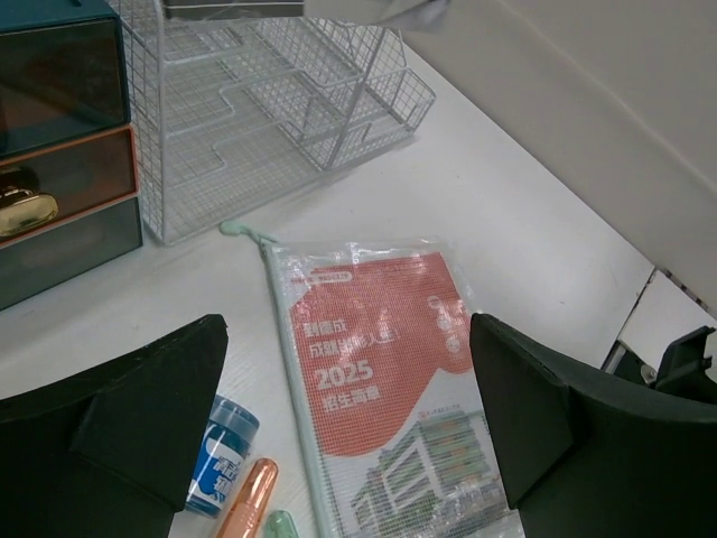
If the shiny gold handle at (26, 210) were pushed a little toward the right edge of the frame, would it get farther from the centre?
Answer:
no
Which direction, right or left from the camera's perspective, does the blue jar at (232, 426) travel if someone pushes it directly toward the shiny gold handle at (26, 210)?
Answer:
left
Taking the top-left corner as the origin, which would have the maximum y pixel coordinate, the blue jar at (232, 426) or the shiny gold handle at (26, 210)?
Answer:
the blue jar
